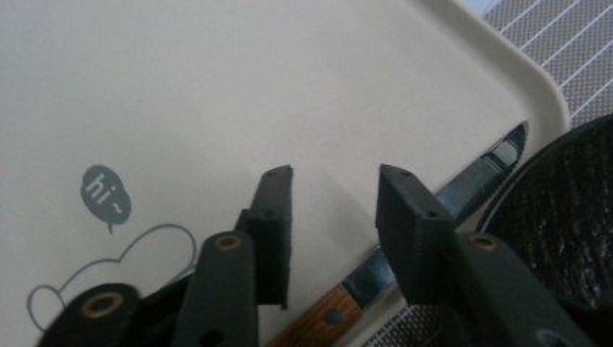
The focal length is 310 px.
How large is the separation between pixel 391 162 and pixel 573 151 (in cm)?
6.5

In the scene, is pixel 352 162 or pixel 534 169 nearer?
pixel 534 169

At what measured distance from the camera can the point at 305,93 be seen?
150mm

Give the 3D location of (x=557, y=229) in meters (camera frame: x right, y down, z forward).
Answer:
(0.090, 0.020, 0.111)

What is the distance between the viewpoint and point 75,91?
0.517ft

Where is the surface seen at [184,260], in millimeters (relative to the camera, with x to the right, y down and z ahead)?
(-51, 37, 133)

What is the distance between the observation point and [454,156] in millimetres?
138

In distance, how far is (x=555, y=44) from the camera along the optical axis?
15.1cm

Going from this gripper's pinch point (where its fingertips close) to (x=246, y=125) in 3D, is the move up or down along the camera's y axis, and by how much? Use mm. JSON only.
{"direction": "up", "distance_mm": 31}

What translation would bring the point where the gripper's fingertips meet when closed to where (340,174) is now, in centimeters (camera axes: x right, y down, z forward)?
(0.7, -0.8, 2.7)

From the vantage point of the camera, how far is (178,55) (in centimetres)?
16.0

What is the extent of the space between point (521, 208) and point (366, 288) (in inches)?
2.46

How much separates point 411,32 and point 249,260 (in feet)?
0.467

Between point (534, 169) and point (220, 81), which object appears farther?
point (220, 81)

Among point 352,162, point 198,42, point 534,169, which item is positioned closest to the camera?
point 534,169

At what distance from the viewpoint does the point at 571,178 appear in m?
0.113

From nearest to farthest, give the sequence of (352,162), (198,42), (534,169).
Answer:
1. (534,169)
2. (352,162)
3. (198,42)

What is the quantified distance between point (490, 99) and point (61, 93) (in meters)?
0.209

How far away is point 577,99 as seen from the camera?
14.3 centimetres

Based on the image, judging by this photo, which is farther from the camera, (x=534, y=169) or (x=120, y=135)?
(x=120, y=135)

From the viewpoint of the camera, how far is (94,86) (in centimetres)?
15.8

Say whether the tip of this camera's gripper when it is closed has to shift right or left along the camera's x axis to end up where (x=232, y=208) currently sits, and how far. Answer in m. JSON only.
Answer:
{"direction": "left", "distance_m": 0.041}

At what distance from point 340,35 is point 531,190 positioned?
0.109 m

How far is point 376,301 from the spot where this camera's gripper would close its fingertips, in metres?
0.047

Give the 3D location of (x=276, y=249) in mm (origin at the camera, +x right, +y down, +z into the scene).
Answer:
(-7, 18, 75)

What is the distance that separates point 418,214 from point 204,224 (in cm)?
9.5

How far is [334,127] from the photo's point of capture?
5.71 inches
